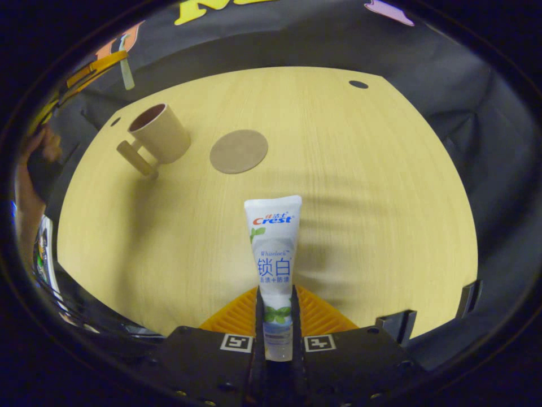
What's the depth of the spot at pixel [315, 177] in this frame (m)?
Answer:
0.220 m
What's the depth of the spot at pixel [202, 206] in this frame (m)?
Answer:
0.222 m
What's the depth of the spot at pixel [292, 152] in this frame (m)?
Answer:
0.240 m
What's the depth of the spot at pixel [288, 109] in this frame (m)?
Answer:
0.285 m
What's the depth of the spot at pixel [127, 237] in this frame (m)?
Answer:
0.219 m
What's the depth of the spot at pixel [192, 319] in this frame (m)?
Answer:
0.163 m
